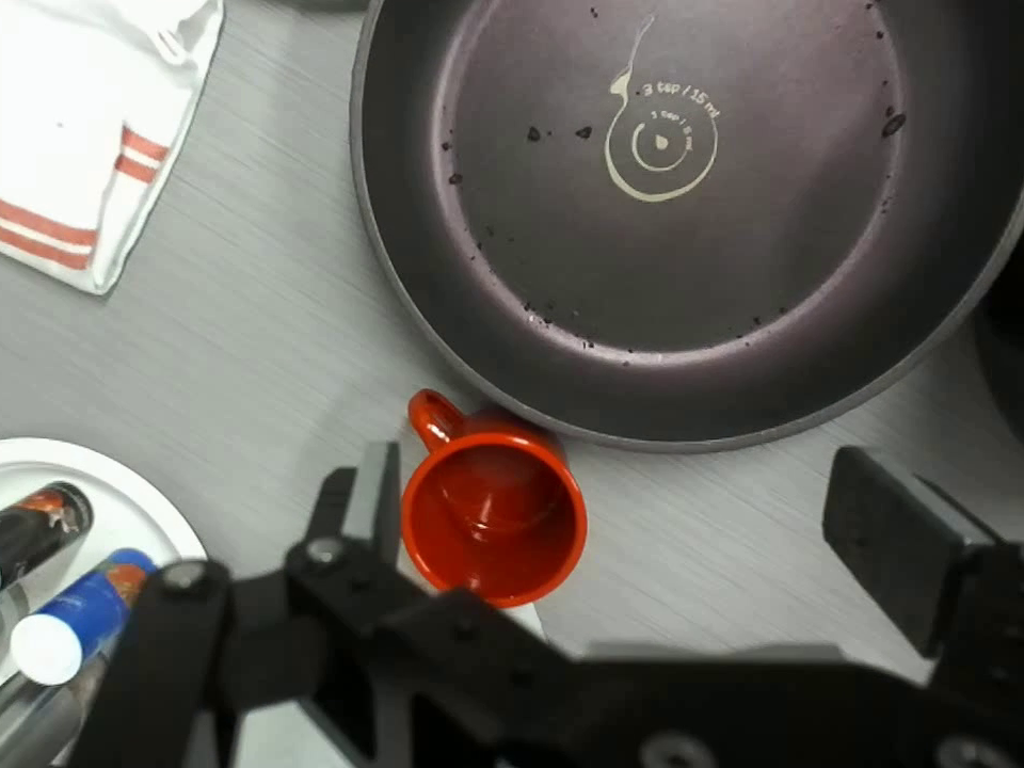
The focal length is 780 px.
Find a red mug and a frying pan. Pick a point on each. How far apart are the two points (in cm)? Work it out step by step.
Red mug: pixel (492, 522), depth ≈ 44.8 cm
Frying pan: pixel (708, 245), depth ≈ 41.5 cm
Difference in the image plane ≈ 19.0 cm
Depth difference = 44.8 - 41.5 = 3.3 cm
Distance = sqrt(difference in the image plane^2 + depth difference^2) = sqrt(19.0^2 + 3.3^2) = 19.3 cm
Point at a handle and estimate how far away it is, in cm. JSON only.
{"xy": [427, 402], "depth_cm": 39.6}
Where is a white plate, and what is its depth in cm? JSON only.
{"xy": [128, 500], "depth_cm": 47.7}
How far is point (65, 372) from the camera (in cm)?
47.2
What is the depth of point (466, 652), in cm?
8.8
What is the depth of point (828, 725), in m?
0.087
